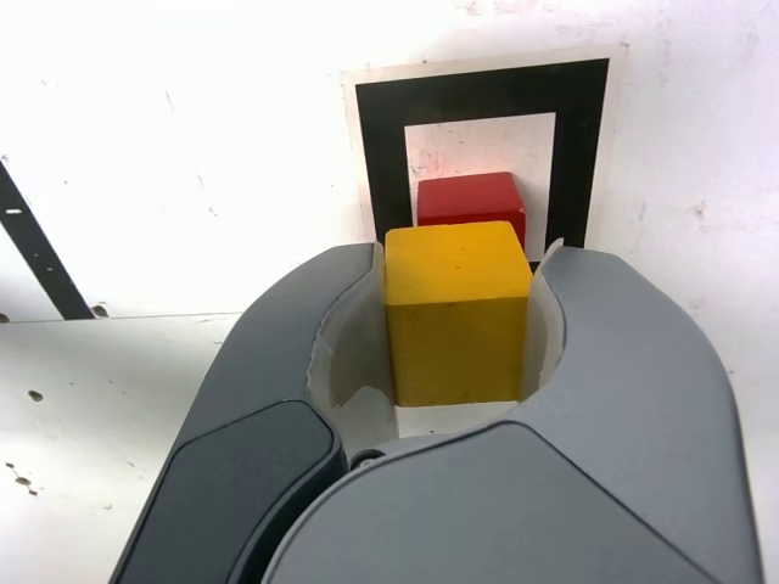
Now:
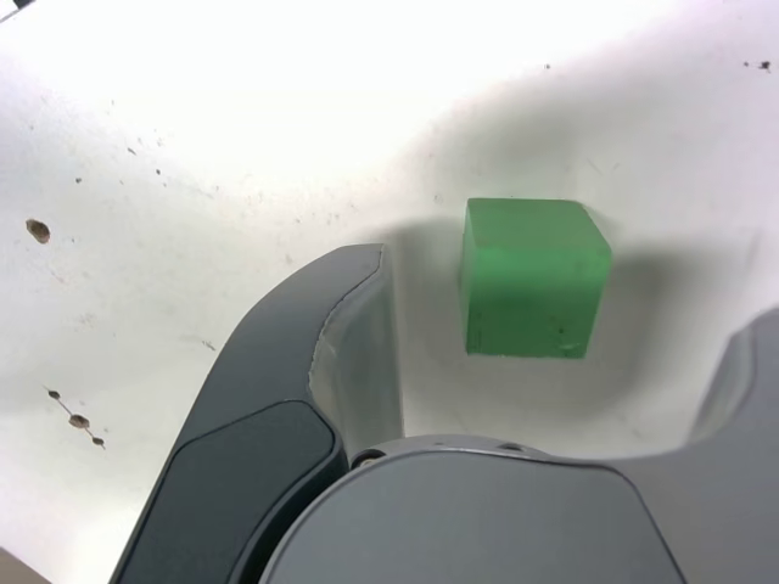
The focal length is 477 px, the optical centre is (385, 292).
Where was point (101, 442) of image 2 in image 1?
[36, 494]
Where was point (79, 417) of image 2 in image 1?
[24, 479]
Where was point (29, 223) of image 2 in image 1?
[30, 393]
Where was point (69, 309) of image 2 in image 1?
[41, 431]
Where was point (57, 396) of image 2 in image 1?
[12, 466]
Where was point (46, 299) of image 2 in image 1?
[27, 423]
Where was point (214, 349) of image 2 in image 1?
[134, 467]
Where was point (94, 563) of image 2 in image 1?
out of view
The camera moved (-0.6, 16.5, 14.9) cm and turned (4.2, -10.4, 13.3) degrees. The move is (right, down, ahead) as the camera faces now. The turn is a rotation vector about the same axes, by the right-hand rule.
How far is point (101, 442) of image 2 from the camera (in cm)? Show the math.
Same point in image 1: (36, 494)
Lens distortion: small
Without the rotation = (36, 494) rotated by (-4.2, 10.4, -13.3) degrees = (198, 576)
Disparity in y = 576 - 442 = 134 px
Pixels from centre = 576 - 292 = 284 px
Depth = (focal length × move down - pixels from centre × move ahead) / disparity = (477 × 16.5 - 284 × 14.9) / 134 = (7870.5 - 4231.6) / 134 = 3638.9 / 134 = 27.2 cm
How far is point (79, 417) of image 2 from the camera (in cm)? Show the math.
Same point in image 1: (24, 479)
Lens distortion: small
Without the rotation = (24, 479) rotated by (-4.2, 10.4, -13.3) degrees = (185, 563)
Disparity in y = 563 - 417 = 146 px
Pixels from centre = 563 - 292 = 271 px
Depth = (focal length × move down - pixels from centre × move ahead) / disparity = (477 × 16.5 - 271 × 14.9) / 146 = (7870.5 - 4037.9) / 146 = 3832.6 / 146 = 26.3 cm
